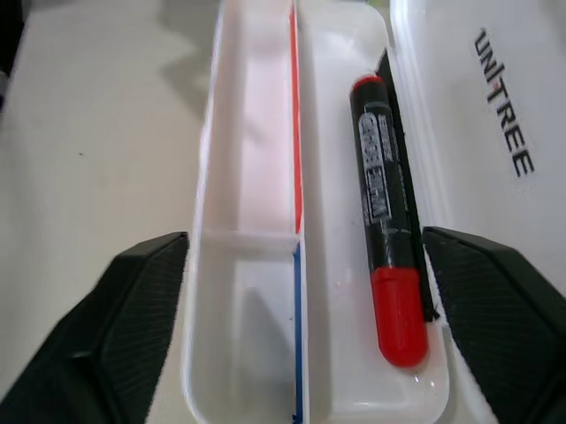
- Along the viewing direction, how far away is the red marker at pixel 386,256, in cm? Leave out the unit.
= 12.9
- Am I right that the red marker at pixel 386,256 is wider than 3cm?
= no
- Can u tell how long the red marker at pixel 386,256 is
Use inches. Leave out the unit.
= 4.8
